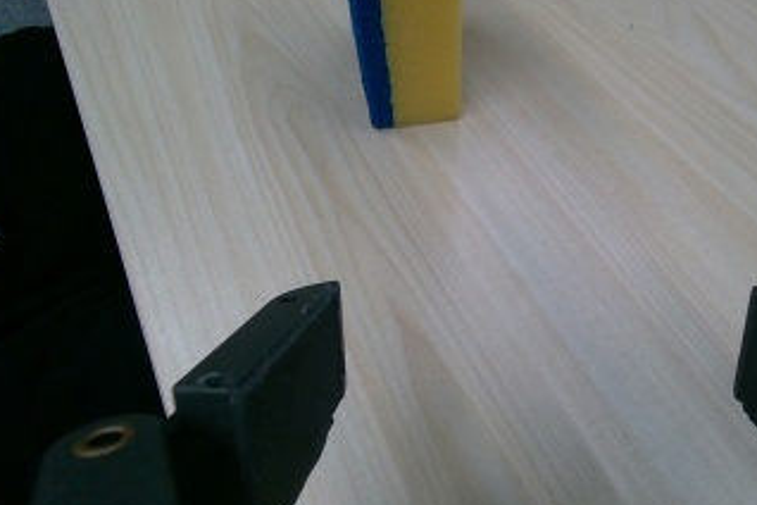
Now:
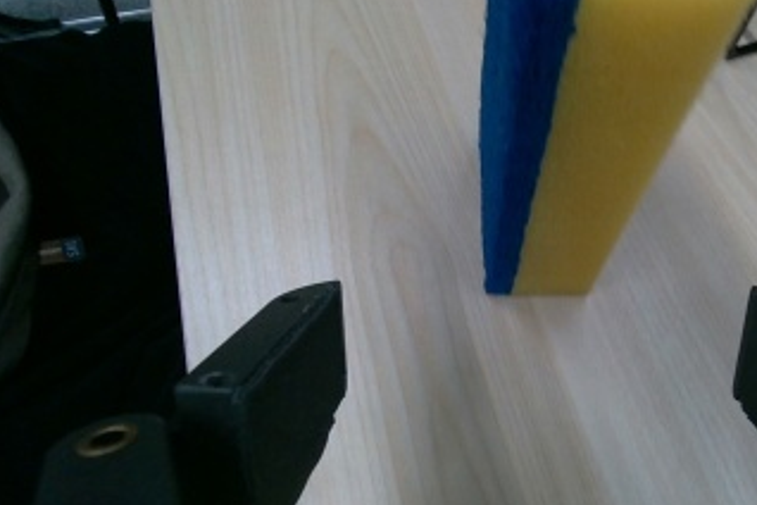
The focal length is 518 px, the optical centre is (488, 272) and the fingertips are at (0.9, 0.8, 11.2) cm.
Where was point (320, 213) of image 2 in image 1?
[220, 93]
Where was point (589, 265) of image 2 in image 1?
[451, 94]
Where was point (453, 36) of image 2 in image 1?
out of view
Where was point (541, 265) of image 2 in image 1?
[412, 100]
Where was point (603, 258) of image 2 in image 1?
[461, 87]
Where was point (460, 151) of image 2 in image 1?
[337, 39]
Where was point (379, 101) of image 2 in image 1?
[262, 14]
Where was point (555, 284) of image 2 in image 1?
[429, 114]
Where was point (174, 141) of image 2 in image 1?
[82, 81]
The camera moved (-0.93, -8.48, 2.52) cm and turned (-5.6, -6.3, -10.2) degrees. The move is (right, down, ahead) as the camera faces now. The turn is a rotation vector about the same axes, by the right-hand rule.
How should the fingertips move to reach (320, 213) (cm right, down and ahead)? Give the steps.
Match in image 1: (220, 93)
Lens distortion: small
With the camera's turn undone = (220, 93) rotated by (5.6, 6.3, 10.2) degrees = (318, 4)
Disparity in y = 4 - 213 = -209 px
Pixels from centre = 4 - 272 = -268 px
Depth = (focal length * move down - pixels from centre * move ahead) / disparity = (518 * (-8.48) - (-268) * 2.52) / (-209) = (-4392.64 - (-675.36)) / (-209) = -3717.28 / (-209) = 17.8 cm
Right of the camera = (x - centre x) * depth / focal length = (320 - 488) * 17.8 / 518 = -5.8 cm
Down from the camera = (y - centre y) * depth / focal length = (213 - 272) * 17.8 / 518 = -2.0 cm
Offset = (right, down, depth) - fingertips = (-5.8, -2.0, 17.8) - (0.9, 0.8, 11.2) = (-6.7, -2.8, 6.6) cm
Between the fingers? no
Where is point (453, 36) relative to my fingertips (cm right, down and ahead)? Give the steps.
Match in image 1: out of view, so can't triangulate
Depth ~ 21.5 cm
Right of the camera = (x - centre x) * depth / focal length = (453 - 488) * 21.5 / 518 = -1.5 cm
Down from the camera = (y - centre y) * depth / focal length = (36 - 272) * 21.5 / 518 = -9.8 cm
Offset = (right, down, depth) - fingertips = (-1.5, -9.8, 21.5) - (0.9, 0.8, 11.2) = (-2.4, -10.6, 10.3) cm
Between the fingers? no
